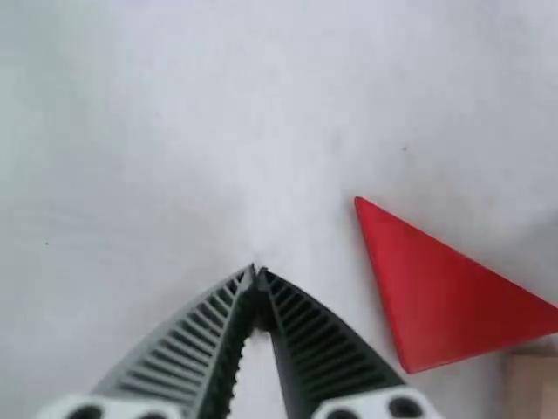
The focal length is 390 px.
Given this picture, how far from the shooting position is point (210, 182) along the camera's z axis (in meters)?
0.152

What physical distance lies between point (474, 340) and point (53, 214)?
162mm

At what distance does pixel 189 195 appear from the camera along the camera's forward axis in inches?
5.97

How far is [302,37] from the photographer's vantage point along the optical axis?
6.17 inches

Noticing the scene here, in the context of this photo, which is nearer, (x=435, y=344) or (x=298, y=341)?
(x=298, y=341)

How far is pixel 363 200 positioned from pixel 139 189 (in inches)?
3.33

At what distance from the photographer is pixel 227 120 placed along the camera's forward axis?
0.154 meters

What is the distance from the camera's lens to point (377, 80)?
156 mm

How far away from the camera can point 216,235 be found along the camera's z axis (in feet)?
0.494

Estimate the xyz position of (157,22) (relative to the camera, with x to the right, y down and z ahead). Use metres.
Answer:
(-0.048, -0.074, 0.157)

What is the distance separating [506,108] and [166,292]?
0.491 ft

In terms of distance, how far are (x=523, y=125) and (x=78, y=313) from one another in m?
0.186

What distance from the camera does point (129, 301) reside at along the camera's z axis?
149 millimetres

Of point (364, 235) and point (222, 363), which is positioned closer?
point (222, 363)

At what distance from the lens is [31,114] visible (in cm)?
15.4

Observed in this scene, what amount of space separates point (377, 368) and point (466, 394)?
8.4cm

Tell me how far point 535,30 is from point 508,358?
0.130m

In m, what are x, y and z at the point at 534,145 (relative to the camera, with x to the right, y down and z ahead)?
(0.099, -0.025, 0.154)

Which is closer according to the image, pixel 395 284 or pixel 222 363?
pixel 222 363

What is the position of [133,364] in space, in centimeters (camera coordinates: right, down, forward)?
(-3.3, 3.5, 9.0)

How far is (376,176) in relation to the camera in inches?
6.01

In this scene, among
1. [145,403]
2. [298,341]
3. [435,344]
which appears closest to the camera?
[145,403]

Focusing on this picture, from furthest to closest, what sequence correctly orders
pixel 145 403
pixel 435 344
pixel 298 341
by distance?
pixel 435 344 → pixel 298 341 → pixel 145 403
